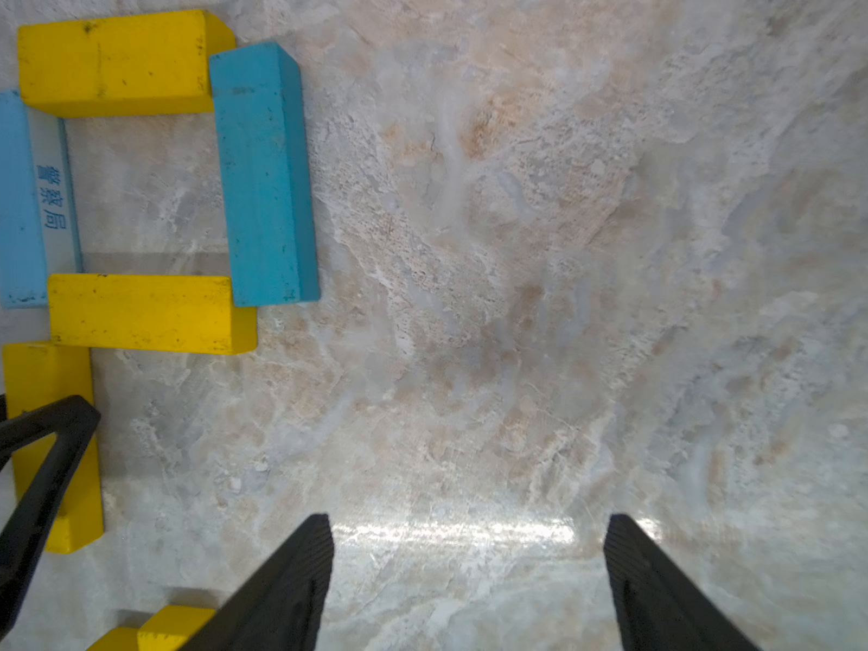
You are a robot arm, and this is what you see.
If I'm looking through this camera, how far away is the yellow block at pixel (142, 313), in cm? Looks like 15.2 cm.
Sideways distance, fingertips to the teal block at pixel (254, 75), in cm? From here, 8.3 cm to the left.
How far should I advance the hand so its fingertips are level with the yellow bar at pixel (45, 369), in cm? About 7.2 cm.
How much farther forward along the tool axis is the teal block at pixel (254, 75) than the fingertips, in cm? That'd be 9.8 cm.
